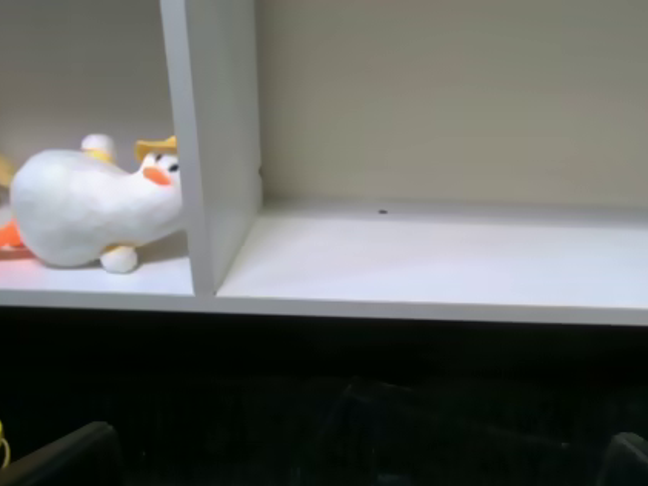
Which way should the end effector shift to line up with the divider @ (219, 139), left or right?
left
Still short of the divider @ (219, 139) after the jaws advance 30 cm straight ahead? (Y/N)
N
